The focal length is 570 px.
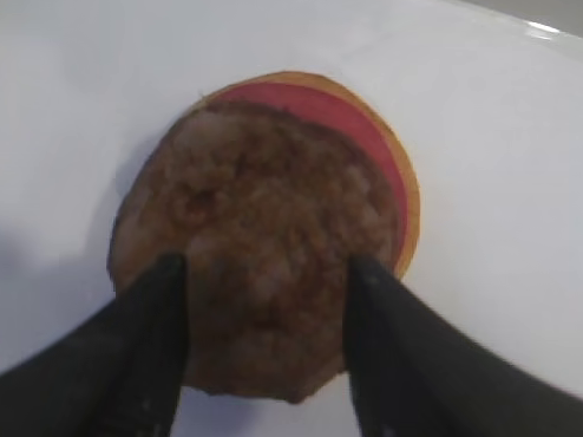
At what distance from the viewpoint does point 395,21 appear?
213 millimetres

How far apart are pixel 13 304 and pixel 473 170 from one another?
0.577 ft

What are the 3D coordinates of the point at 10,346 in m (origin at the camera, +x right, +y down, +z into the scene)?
(-0.102, 0.046, 0.211)

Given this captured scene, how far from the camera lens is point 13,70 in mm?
205

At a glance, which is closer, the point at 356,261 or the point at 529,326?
the point at 356,261

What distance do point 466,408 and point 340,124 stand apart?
0.439ft

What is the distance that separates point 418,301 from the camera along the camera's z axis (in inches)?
3.89

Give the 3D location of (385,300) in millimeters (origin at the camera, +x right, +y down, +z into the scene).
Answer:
(15, 13, 97)

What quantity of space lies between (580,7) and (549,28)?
1.3 cm

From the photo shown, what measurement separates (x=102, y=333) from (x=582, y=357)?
0.642 ft

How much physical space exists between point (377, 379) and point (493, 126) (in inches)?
5.80

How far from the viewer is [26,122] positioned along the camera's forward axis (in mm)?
206

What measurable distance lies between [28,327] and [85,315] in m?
0.021

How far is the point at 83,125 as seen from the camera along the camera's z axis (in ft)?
0.681

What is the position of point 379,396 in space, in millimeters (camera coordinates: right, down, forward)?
(14, 29, 96)

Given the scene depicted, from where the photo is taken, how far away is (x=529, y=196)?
21.8cm

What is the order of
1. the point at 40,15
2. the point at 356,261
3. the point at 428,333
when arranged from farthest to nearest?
the point at 40,15, the point at 356,261, the point at 428,333

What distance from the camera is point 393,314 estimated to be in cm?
9.2

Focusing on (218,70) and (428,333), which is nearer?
(428,333)

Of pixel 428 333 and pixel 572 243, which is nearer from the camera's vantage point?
pixel 428 333

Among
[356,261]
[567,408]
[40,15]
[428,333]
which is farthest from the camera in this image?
[40,15]

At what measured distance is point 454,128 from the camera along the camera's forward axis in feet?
0.708

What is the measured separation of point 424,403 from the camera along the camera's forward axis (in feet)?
0.232
